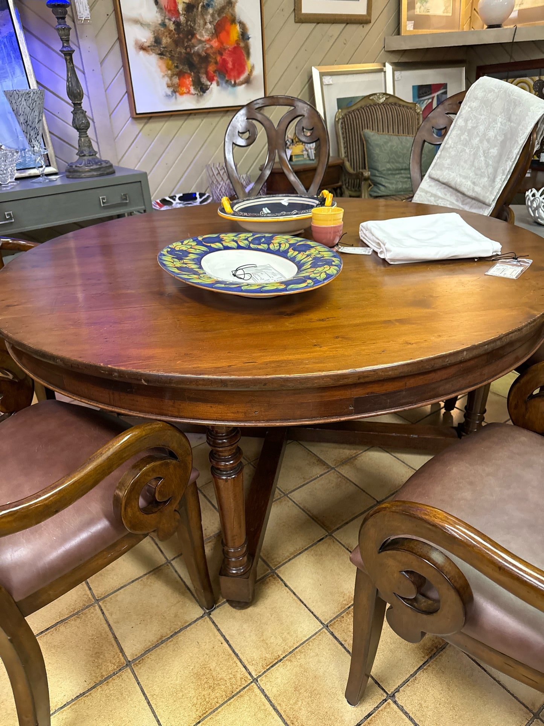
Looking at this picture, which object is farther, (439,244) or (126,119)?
(126,119)

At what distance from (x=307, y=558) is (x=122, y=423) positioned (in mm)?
673

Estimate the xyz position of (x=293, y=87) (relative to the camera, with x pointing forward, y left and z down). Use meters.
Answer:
(3.52, -0.15, -1.90)

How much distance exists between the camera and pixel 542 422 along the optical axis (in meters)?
1.06

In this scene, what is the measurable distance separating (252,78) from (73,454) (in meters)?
3.01

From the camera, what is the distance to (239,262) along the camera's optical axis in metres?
1.22

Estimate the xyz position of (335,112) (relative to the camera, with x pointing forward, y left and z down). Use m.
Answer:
(3.63, -0.45, -1.79)

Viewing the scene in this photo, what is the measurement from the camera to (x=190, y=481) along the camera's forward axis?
42.6 inches

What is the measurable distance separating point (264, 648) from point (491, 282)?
101 cm

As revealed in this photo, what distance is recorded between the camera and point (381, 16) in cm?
379

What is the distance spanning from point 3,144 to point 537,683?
9.60ft

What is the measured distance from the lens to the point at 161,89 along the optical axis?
298cm

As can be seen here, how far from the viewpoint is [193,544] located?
46.3 inches

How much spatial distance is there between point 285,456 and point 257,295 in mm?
1008

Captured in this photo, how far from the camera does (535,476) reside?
3.03ft

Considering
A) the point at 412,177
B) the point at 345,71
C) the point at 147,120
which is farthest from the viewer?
the point at 345,71

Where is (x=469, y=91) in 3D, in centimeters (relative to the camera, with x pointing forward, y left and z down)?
(191, -74, -102)

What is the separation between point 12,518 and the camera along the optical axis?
27.7 inches

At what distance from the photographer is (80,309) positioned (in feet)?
3.56

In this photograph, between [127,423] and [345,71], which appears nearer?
[127,423]

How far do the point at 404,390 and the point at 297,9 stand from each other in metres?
3.41

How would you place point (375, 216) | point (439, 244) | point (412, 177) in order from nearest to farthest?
point (439, 244) < point (375, 216) < point (412, 177)

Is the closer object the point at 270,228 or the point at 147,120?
the point at 270,228
